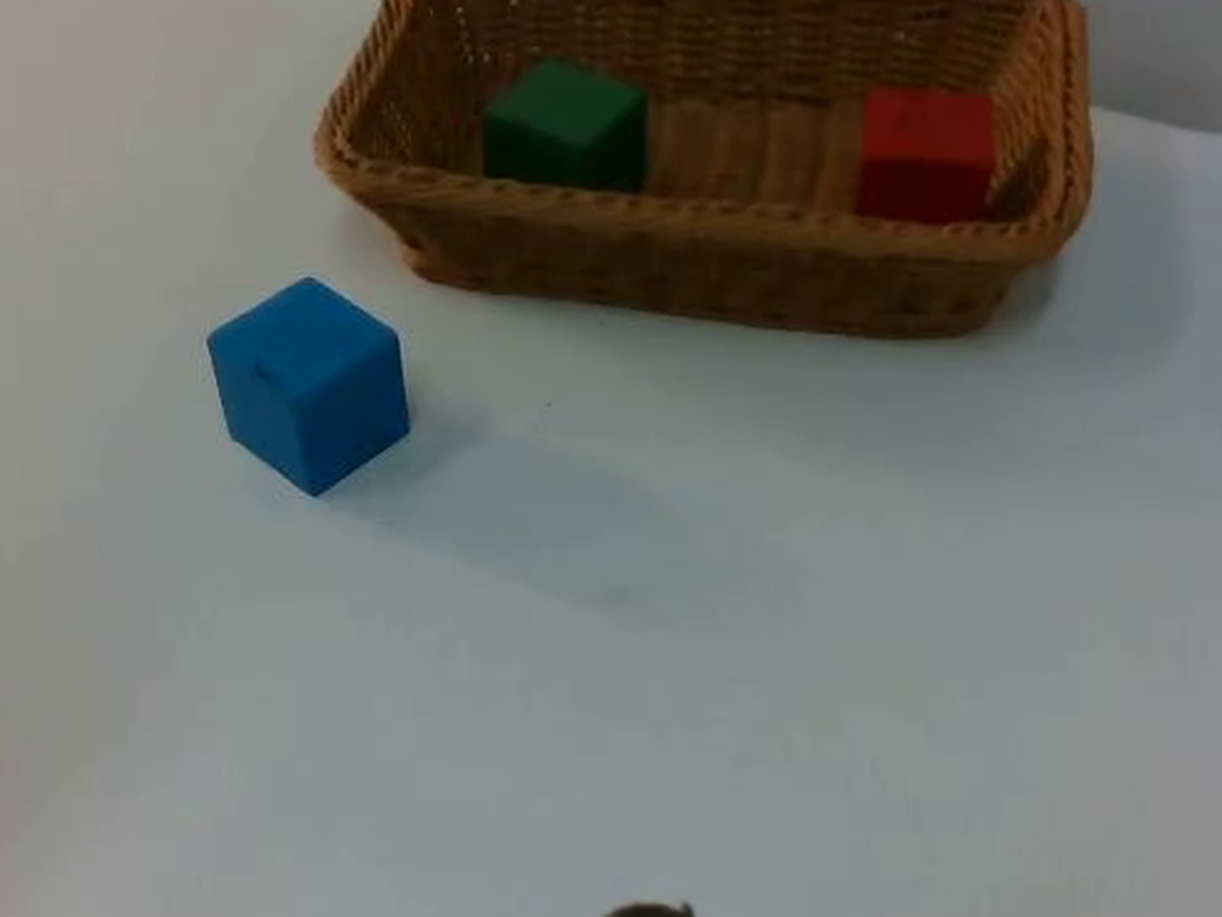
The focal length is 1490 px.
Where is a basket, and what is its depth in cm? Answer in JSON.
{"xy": [758, 62], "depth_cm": 68.3}
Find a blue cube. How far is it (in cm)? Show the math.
Location: (311, 377)
Edge pixels: (261, 306), (365, 461)
Apparent size = √((365 − 261)² + (461 − 306)²) = 187 px
Actual size ≈ 6.7 cm
Distance from the camera = focal length × actual size ÷ apparent size = 1490 × 6.7 ÷ 187 = 53.4 cm
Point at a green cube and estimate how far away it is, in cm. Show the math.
Location: (566, 129)
Edge pixels: (486, 117), (646, 130)
Apparent size = √((646 − 486)² + (130 − 117)²) = 161 px
Actual size ≈ 6.5 cm
Distance from the camera = focal length × actual size ÷ apparent size = 1490 × 6.5 ÷ 161 = 60.2 cm
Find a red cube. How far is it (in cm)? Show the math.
Location: (928, 165)
Edge pixels: (864, 149), (991, 162)
Apparent size = √((991 − 864)² + (162 − 149)²) = 128 px
Actual size ≈ 4.7 cm
Distance from the camera = focal length × actual size ÷ apparent size = 1490 × 4.7 ÷ 128 = 54.7 cm
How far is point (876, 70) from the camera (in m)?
0.674
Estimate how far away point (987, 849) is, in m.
0.446
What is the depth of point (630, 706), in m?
0.484
